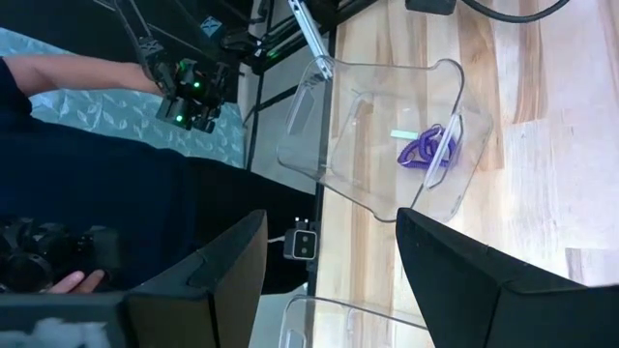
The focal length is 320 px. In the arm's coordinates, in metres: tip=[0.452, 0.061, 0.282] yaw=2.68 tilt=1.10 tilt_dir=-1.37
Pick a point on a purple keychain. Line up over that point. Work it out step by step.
Purple keychain: at (427, 144)
Going straight down, the gripper lands at: (567, 278)
Gap right in the image ≈ -0.097 m
Gap up in the image ≈ 0.168 m
Image right, in the arm's axes = (cos(yaw), sin(yaw)) = (cos(2.68), sin(2.68)) = (-0.895, 0.445)
Image up, in the arm's axes = (-sin(yaw), cos(yaw)) = (-0.445, -0.895)
Move = gap right × image right + gap up × image up = -0.097 × (-0.895, 0.445) + 0.168 × (-0.445, -0.895) = (0.012, -0.194) m
Target = tip + move = (0.452, 0.061) + (0.012, -0.194) = (0.464, -0.133) m
Length of the move = √(0.012² + (-0.194)²) = 0.194 m
Lined up to begin with (within 0.02 m)? 0.194 ≥ 0.02, so no
